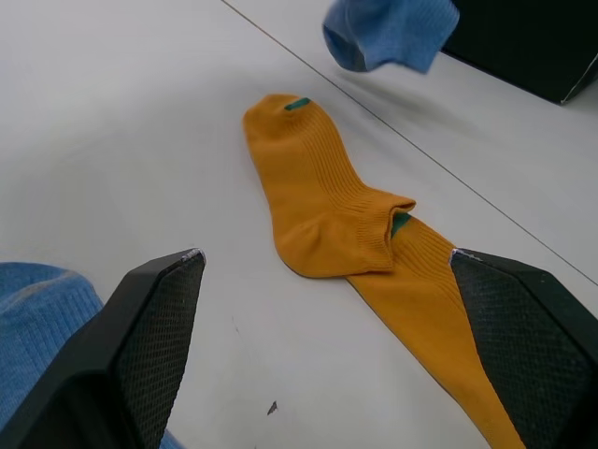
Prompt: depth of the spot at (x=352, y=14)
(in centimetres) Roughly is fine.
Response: 33

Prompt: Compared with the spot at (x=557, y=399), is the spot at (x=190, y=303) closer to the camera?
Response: no

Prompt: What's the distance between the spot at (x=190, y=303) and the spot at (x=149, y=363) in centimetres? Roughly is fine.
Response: 3

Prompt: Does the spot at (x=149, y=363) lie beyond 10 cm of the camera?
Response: no

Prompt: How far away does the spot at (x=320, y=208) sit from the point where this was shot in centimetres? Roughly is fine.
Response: 26

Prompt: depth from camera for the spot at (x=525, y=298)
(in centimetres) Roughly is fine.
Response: 7

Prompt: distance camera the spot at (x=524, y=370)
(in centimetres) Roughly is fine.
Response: 7

